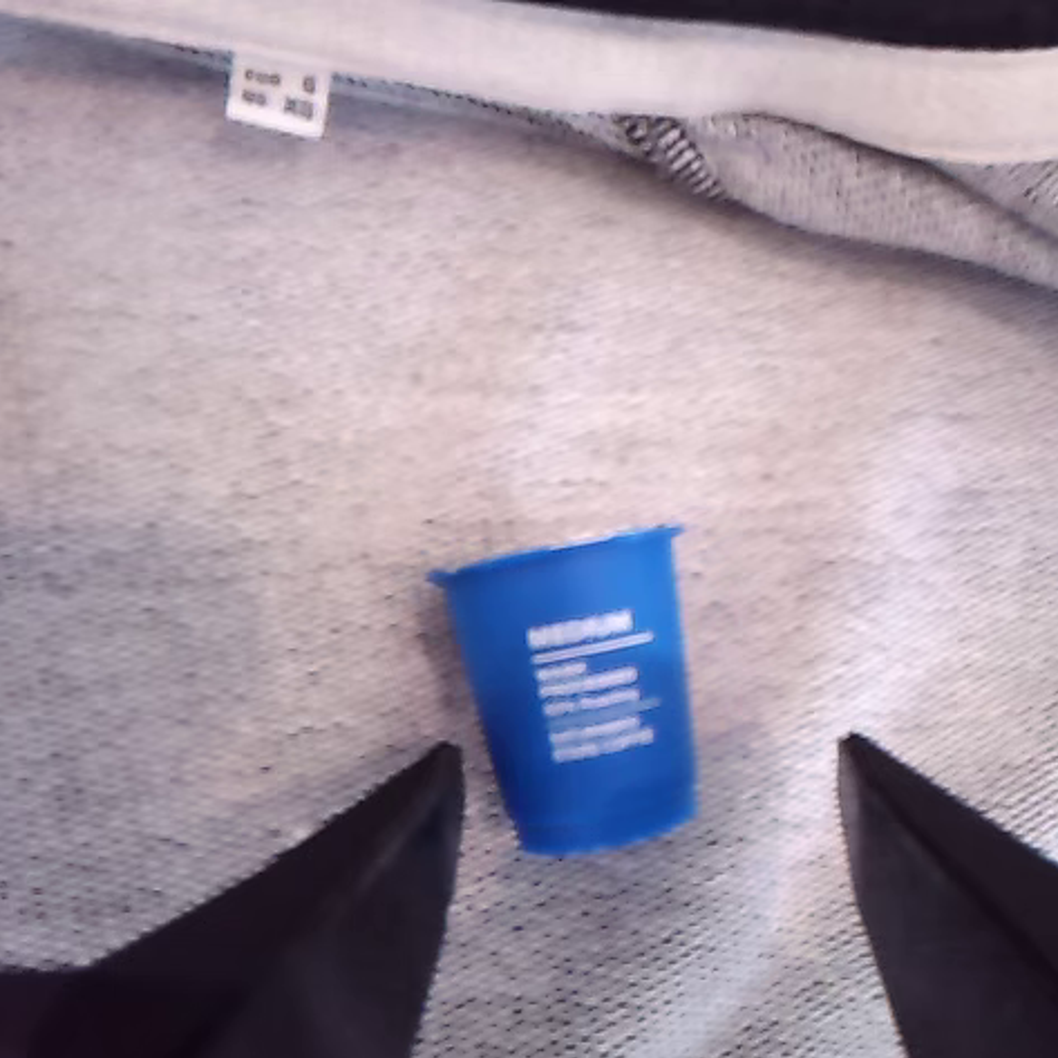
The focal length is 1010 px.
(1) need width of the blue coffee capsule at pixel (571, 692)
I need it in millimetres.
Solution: Probably around 26 mm.
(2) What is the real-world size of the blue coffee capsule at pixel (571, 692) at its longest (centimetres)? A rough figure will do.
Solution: Approximately 4 cm.
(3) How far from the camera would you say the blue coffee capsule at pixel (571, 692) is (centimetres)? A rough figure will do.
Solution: Looks like 12 cm.
